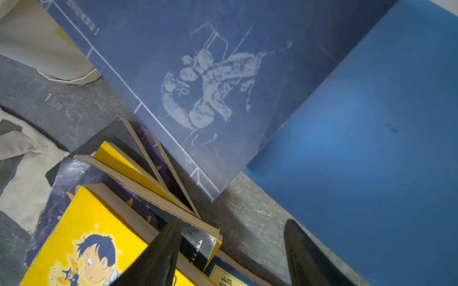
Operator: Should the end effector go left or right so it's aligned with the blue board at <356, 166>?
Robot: Right
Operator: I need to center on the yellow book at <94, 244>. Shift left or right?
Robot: Left
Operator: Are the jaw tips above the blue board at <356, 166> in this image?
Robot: No
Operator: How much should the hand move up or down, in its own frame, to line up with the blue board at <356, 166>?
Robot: 0.7 inches up
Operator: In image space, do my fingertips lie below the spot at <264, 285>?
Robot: No
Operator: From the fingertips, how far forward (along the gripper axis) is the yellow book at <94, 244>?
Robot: 2.0 inches
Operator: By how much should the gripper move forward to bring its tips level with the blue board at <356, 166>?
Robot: 1.3 inches
